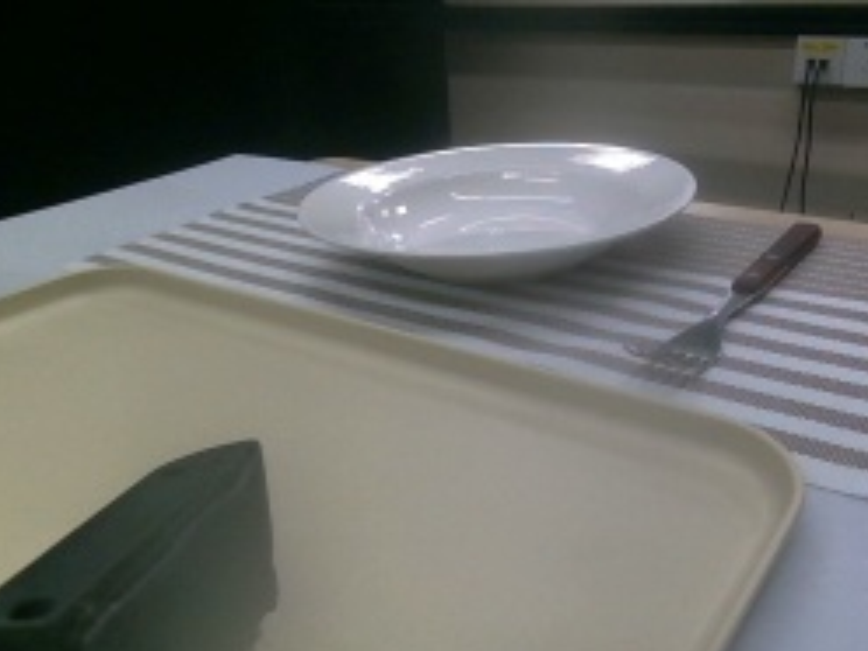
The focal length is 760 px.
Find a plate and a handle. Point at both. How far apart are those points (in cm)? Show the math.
Plate: pixel (477, 215), depth ≈ 46.0 cm
Handle: pixel (792, 246), depth ≈ 38.6 cm
Difference in the image plane ≈ 17.1 cm
Depth difference = 46.0 − 38.6 = 7.4 cm
Total distance = √(difference in the image plane² + depth difference²) = √(17.1² + 7.4²) = 18.6 cm
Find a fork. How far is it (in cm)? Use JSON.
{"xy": [680, 358], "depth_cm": 30.6}
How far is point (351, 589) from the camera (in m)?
0.201
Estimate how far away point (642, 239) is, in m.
0.431
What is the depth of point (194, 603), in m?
0.073
